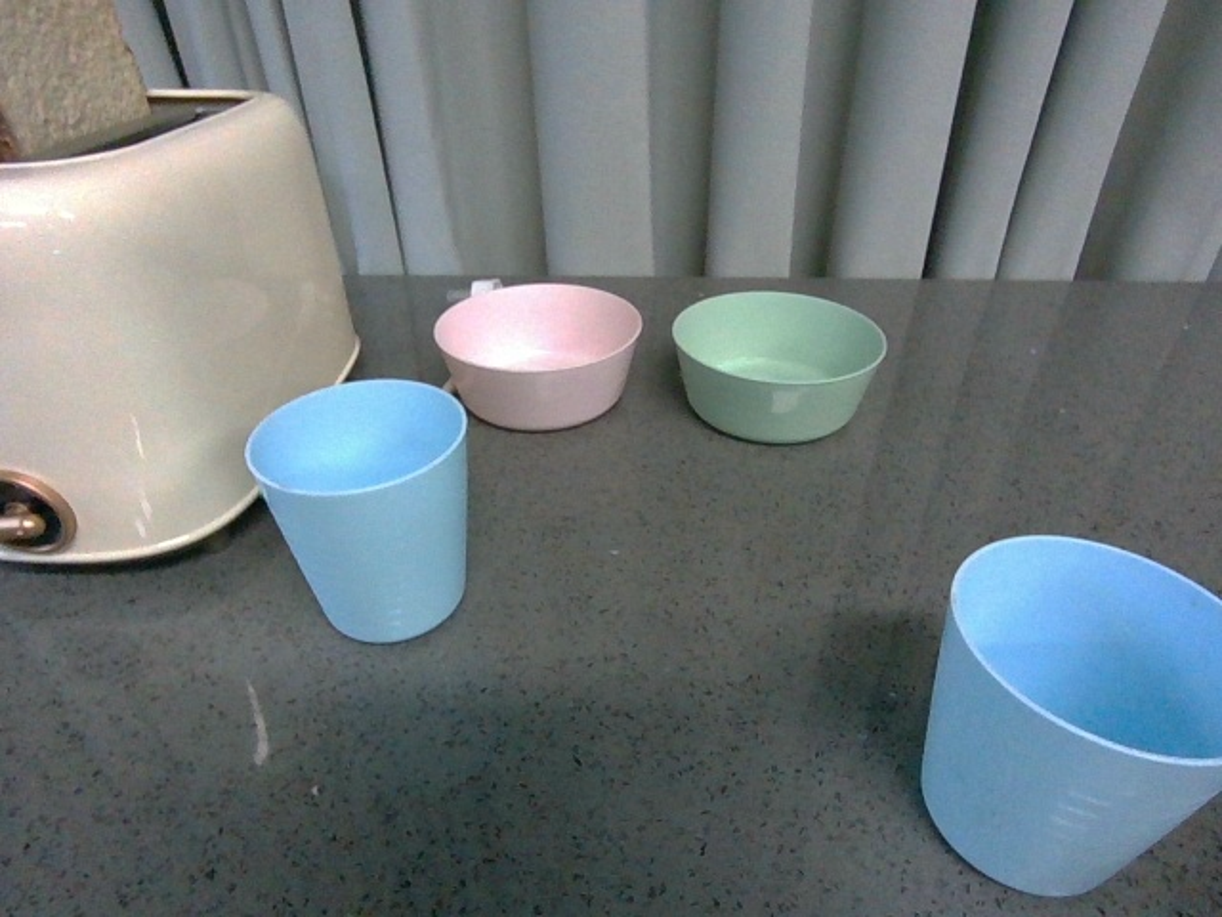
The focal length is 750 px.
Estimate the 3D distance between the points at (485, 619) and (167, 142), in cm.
23.8
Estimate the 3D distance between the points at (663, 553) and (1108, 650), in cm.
17.5
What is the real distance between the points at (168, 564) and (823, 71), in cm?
52.7
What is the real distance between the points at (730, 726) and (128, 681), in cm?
22.4
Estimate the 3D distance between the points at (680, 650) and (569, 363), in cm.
24.6
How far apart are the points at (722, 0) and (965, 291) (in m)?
0.290
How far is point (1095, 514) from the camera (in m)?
0.365
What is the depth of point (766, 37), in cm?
50.1
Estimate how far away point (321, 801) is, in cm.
24.0
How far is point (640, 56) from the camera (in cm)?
54.9
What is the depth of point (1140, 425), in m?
0.440
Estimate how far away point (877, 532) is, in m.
0.354
